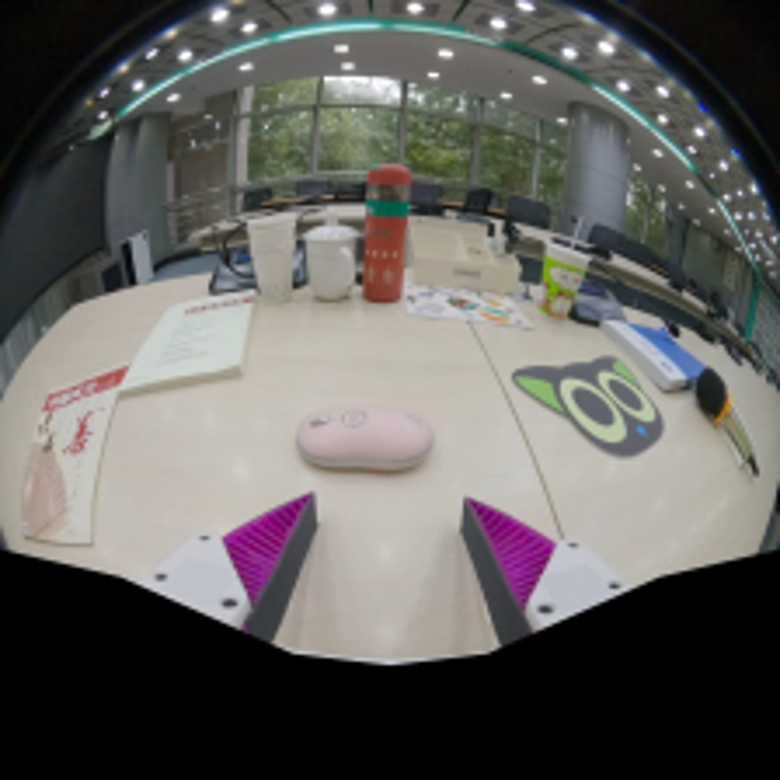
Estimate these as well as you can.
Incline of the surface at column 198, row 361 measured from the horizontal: 1°
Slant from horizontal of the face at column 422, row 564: 0°
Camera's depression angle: 39°
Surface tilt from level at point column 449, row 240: 35°
